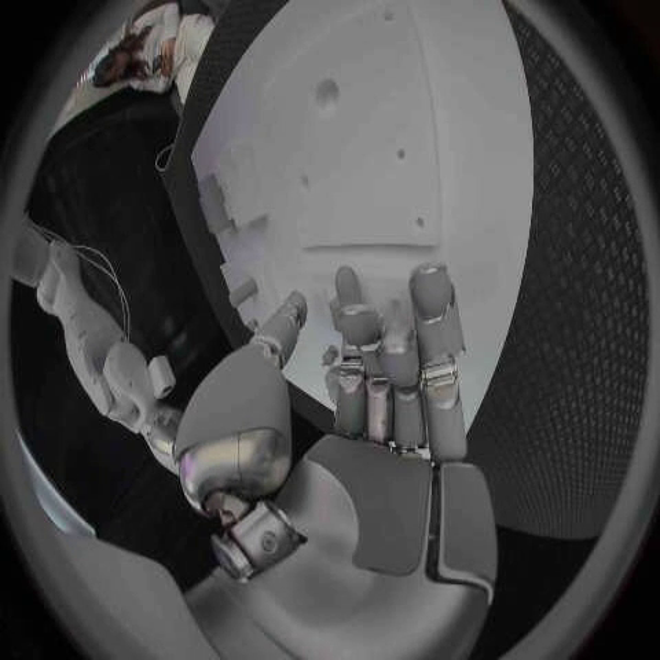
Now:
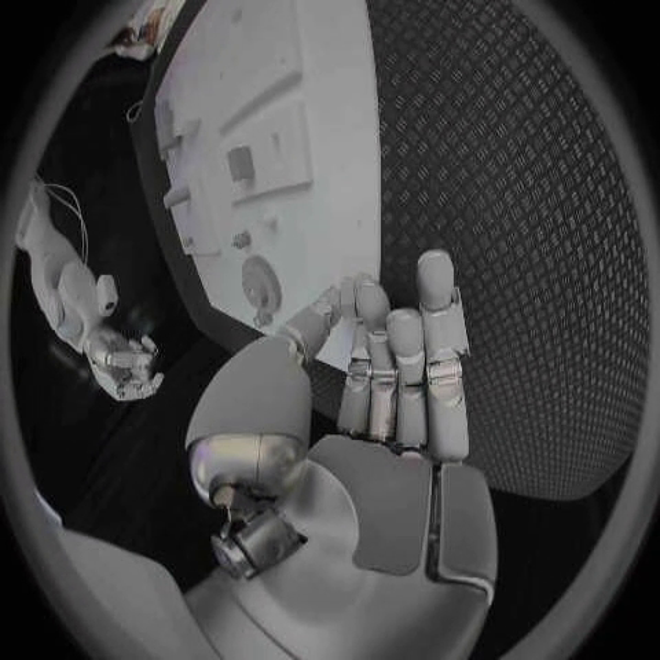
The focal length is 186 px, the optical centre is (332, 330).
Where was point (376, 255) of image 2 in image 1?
[472, 409]
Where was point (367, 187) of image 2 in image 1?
[481, 370]
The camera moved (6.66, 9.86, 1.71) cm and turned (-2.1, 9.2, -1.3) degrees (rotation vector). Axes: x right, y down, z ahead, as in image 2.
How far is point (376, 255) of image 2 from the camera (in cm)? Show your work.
Match in image 1: (472, 409)
Lens distortion: too large to triangulate
Estimated depth ≈ 13.3 cm
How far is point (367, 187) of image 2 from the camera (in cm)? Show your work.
Match in image 1: (481, 370)
Lens distortion: too large to triangulate
Estimated depth ≈ 11.0 cm
